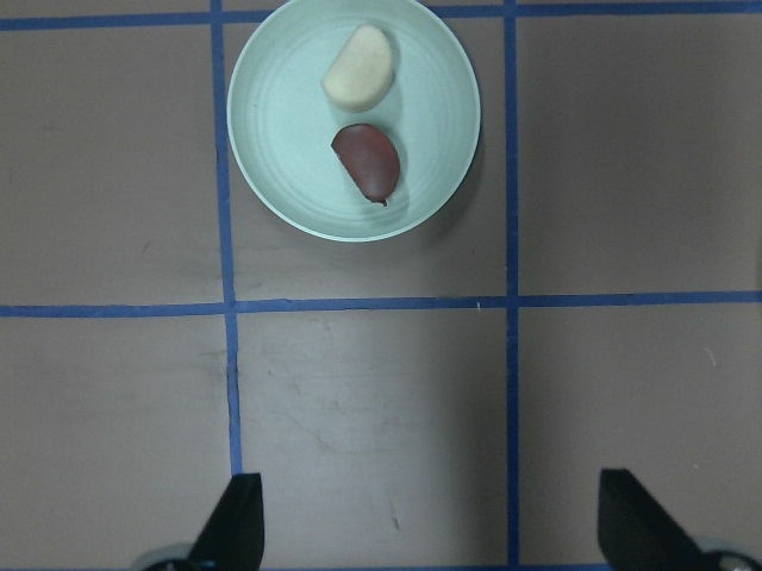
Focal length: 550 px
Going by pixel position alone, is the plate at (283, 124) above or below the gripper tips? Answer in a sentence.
The plate at (283, 124) appears above the gripper tips in the image.
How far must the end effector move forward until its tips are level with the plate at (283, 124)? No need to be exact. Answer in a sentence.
Projected onto the approach axis, the distance from the fingertips to the plate at (283, 124) comes to 32 cm.
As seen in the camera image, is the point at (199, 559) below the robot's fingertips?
Yes.
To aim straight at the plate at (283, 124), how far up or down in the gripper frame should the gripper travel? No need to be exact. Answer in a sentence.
In the gripper's frame, the plate at (283, 124)'s up/down displacement from the approach line is 16 cm up.
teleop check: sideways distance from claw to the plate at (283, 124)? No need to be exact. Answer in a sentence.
The lateral move that lines the hand up with the plate at (283, 124) is 10 cm left.
